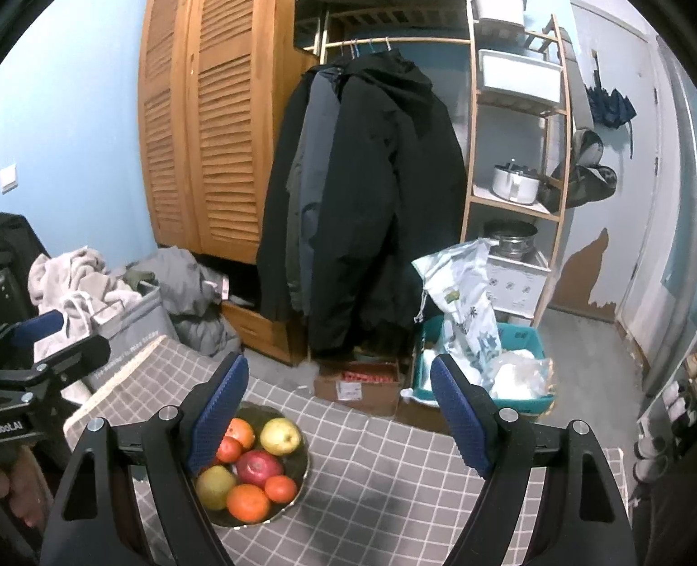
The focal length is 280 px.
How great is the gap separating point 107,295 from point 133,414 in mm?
353

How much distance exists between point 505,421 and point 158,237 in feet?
4.559

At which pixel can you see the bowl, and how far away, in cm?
(302,478), 32.7 cm

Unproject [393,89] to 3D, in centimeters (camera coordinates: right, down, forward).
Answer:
(10.9, -45.8, 54.0)

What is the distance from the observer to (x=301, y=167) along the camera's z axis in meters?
0.605

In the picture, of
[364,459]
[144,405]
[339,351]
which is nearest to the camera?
[364,459]

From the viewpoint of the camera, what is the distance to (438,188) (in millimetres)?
684

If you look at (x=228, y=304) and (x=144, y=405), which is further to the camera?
(x=228, y=304)

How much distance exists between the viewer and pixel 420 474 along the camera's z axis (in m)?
0.369

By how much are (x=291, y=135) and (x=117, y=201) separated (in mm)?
887

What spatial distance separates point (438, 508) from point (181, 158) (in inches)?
46.40

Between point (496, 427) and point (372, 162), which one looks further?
point (372, 162)

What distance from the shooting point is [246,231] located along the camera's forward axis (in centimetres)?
82.7

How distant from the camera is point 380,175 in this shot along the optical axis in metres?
0.572

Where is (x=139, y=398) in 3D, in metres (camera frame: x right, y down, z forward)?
(-0.466, 0.258, 0.453)

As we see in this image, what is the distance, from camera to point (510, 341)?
2.323 feet

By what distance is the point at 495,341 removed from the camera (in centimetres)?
65.6

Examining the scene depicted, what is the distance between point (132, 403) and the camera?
435 millimetres
